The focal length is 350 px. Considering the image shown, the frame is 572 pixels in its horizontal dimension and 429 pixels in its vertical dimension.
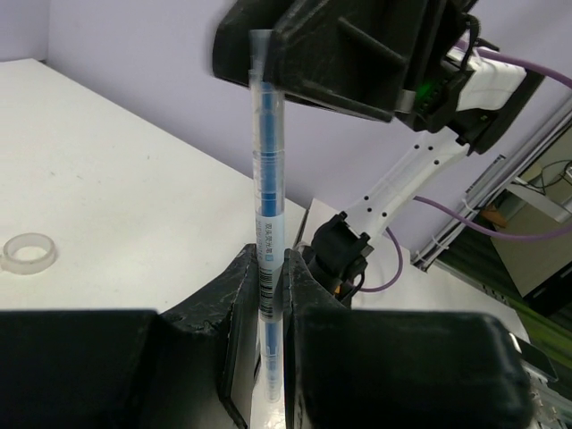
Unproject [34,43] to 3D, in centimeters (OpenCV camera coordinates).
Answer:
(-54.7, -37.9, 75.5)

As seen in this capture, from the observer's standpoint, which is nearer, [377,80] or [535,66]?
[377,80]

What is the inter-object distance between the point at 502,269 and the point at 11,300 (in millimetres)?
3573

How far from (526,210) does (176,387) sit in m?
3.77

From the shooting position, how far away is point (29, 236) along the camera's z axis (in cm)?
43.2

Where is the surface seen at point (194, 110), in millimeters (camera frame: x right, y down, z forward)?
(-207, -242, 791)

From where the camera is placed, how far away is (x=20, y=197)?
48.1cm

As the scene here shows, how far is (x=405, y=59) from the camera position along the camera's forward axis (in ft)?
0.46

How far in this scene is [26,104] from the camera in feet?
2.10

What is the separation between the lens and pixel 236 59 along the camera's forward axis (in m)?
0.09

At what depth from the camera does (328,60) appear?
0.10m

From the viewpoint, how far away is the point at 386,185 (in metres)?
0.50

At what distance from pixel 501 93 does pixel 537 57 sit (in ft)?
1.03

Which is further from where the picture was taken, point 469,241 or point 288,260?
point 469,241

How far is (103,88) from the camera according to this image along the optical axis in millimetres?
810

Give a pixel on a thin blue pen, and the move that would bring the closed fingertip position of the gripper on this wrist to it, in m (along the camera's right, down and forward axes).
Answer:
[268, 170], offset (0.001, -0.031, -0.044)

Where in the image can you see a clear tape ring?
(28,250)

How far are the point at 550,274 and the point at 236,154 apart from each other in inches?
116.27

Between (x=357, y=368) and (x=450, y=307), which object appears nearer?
(x=357, y=368)
